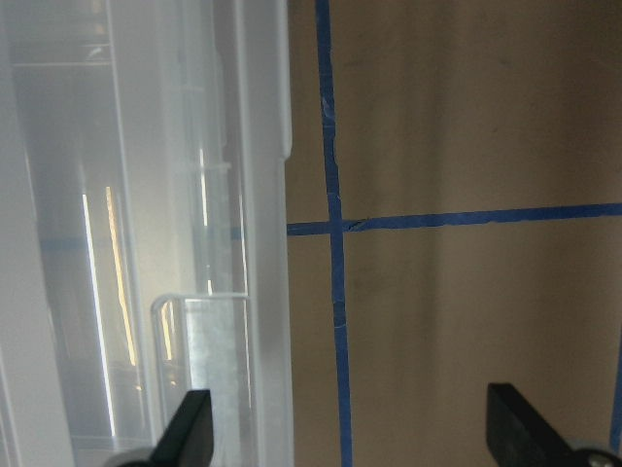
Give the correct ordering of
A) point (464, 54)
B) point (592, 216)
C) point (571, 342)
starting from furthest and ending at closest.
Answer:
point (571, 342), point (592, 216), point (464, 54)

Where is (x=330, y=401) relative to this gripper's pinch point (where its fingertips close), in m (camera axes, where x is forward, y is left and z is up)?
(0.229, -0.004, -0.087)

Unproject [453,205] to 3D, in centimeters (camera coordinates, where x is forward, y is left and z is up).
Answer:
(35.2, -10.9, 2.2)

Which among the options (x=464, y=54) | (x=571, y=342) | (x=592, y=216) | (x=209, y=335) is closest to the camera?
(x=209, y=335)

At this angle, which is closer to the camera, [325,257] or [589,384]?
[325,257]

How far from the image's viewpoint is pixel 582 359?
381mm

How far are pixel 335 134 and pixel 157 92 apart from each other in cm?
17.2

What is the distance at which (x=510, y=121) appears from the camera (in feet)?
1.11

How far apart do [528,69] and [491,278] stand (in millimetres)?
161

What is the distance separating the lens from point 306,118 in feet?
1.10

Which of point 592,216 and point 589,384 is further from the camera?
point 589,384

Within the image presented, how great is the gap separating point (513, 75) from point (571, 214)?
4.63 inches

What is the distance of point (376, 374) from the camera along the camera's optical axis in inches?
15.10

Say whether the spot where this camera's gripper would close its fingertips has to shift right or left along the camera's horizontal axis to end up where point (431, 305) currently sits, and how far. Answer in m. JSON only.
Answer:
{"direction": "right", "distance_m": 0.085}

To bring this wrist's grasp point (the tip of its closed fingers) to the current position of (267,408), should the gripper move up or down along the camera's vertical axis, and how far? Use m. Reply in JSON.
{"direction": "down", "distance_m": 0.022}

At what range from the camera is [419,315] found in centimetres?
37.2

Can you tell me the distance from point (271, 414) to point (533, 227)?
0.845 ft

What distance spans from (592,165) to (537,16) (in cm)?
11.9

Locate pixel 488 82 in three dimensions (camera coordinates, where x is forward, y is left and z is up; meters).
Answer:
(0.331, -0.129, 0.111)

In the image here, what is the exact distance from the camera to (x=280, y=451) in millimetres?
213

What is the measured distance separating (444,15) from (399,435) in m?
0.34

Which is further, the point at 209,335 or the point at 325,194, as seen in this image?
the point at 325,194

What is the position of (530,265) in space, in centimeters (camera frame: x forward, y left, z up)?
(36.2, -17.4, -2.5)

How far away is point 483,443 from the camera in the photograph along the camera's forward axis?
0.40 m

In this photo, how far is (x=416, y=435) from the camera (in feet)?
1.30

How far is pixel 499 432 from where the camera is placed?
0.446ft

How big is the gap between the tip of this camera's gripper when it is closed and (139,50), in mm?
159
